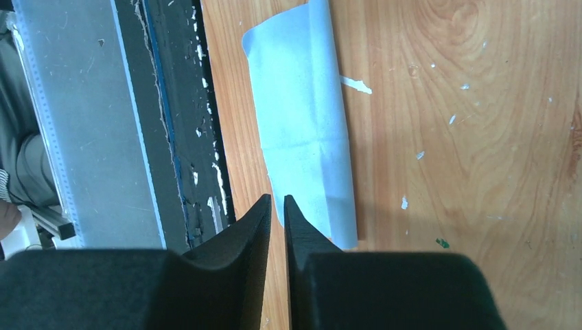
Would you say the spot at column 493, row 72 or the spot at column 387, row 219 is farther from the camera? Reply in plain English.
The spot at column 387, row 219 is farther.
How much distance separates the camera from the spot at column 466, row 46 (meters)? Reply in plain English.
It's roughly 0.119 m from the lens.
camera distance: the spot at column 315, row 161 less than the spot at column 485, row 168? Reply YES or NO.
NO
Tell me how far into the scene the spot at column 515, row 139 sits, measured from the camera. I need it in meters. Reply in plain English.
It's about 0.116 m away.
